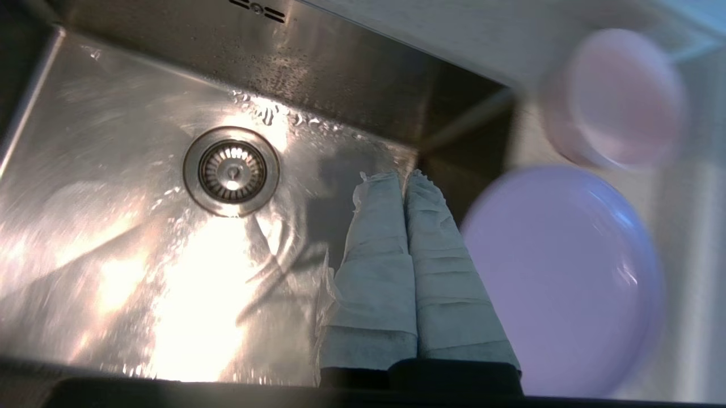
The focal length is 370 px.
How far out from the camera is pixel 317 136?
0.521 metres

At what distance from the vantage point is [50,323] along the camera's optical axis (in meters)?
0.412

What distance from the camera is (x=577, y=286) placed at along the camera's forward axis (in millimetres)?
323

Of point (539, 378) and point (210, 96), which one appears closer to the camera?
point (539, 378)

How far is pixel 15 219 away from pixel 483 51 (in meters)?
0.549

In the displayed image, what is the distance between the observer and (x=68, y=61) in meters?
0.448

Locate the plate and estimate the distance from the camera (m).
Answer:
(567, 283), 0.321 m

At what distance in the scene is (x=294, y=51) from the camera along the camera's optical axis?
387 mm

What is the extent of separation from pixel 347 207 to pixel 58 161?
360 millimetres

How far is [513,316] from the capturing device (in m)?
0.304

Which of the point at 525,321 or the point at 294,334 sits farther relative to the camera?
the point at 294,334

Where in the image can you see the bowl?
(618,96)

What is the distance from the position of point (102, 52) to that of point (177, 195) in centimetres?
20.2

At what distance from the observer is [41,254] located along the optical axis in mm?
419

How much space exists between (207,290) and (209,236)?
0.225 ft

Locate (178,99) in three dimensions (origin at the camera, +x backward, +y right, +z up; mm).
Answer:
(-476, -245, 138)

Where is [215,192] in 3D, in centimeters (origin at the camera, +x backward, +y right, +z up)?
(-47.9, -19.7, 1.6)

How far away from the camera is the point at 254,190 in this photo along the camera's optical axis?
49.3cm
